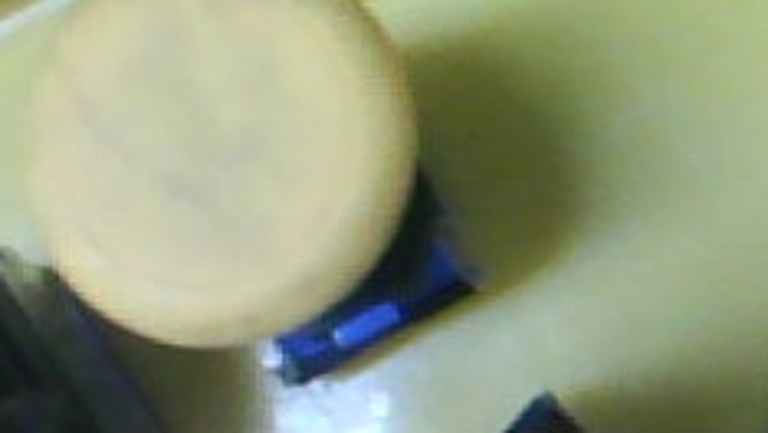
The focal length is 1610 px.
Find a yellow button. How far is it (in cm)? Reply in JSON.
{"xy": [224, 165], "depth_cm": 15.2}
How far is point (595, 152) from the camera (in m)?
0.225
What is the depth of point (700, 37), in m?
0.225
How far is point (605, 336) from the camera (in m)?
0.220
